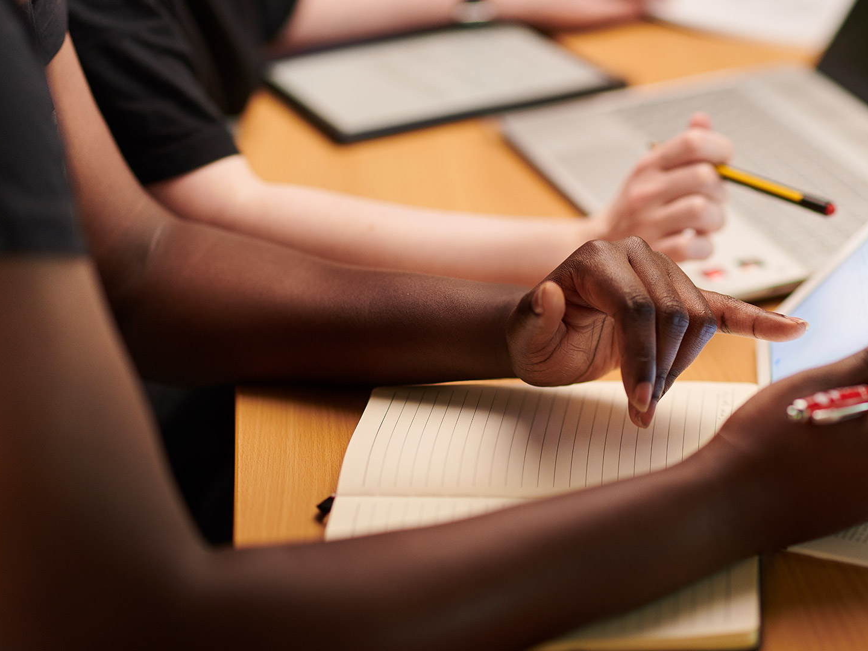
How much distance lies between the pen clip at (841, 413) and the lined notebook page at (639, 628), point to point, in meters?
0.139 m
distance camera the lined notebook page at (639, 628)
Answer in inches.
19.0 in
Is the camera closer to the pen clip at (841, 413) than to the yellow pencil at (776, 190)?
Yes
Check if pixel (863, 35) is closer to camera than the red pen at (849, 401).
No
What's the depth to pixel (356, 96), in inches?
39.8 in
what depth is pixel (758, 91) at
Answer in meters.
1.024 m
